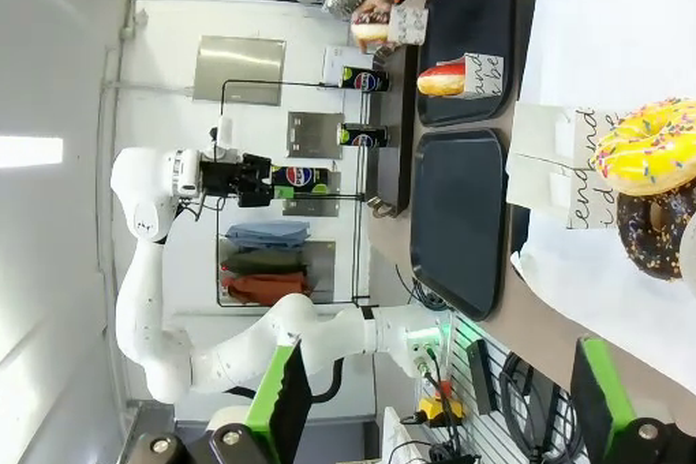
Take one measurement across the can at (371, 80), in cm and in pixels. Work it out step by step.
True span ≈ 9.6 cm
Endpoints: (343, 77), (387, 83)
Span in the image = √((387 - 343)² + (83 - 77)²) = 44 px
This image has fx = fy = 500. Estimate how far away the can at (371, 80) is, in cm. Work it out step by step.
Distance from the camera = focal length × true span / span in the image = 500 × 9.6 / 44 = 109.1 cm
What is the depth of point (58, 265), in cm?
293.0
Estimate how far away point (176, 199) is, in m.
0.804
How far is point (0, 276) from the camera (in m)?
2.155
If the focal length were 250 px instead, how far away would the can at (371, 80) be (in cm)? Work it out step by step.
Distance from the camera = focal length × true span / span in the image = 250 × 9.6 / 44 = 54.5 cm
